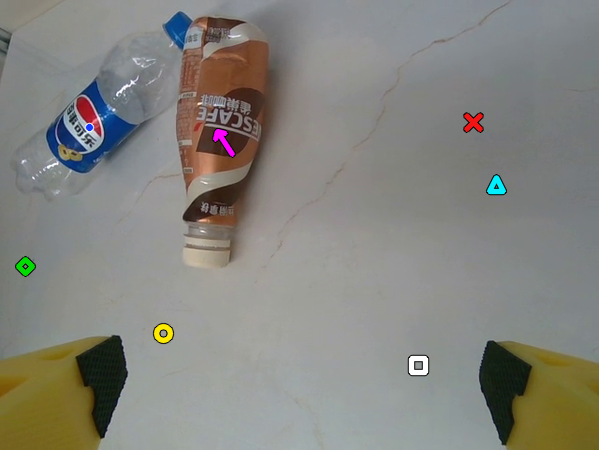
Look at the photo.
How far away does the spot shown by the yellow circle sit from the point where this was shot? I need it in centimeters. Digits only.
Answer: 28.7
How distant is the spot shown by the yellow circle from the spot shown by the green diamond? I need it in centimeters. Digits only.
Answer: 24.7
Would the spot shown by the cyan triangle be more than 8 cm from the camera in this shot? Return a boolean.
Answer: true
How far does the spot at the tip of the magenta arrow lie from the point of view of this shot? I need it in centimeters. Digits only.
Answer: 23.4
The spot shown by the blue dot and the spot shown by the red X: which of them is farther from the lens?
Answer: spot shown by the blue dot
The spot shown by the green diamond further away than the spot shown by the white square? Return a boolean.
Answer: true
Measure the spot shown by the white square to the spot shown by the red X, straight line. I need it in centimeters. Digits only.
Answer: 13.4
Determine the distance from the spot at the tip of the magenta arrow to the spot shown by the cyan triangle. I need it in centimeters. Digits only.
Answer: 16.5
